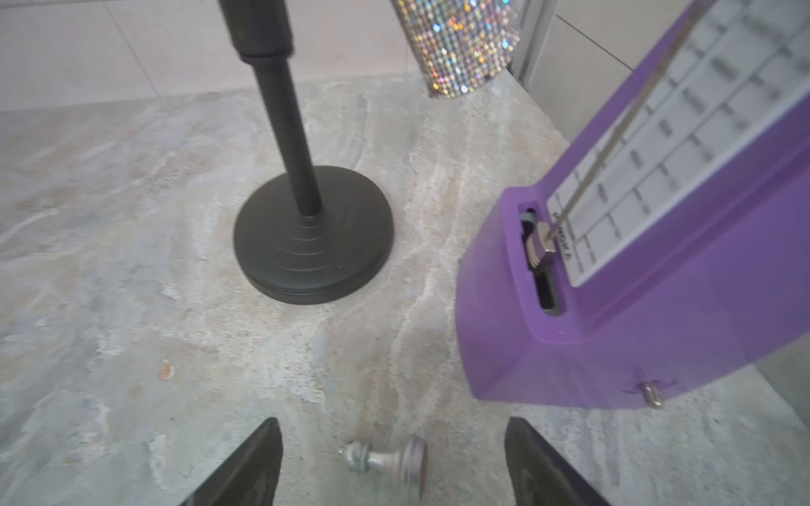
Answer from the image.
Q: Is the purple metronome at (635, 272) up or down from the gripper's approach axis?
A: up
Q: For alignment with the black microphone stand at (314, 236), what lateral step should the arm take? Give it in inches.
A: left: 2.2 inches
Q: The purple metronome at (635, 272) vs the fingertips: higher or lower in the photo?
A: higher
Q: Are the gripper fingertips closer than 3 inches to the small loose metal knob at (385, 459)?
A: yes
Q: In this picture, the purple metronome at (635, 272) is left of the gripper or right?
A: right
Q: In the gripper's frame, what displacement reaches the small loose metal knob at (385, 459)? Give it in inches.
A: left: 0.2 inches, then down: 1.9 inches, then forward: 0.7 inches
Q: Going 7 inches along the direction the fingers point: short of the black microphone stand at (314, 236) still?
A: no
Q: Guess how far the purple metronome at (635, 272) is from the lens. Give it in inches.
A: 3.4 inches
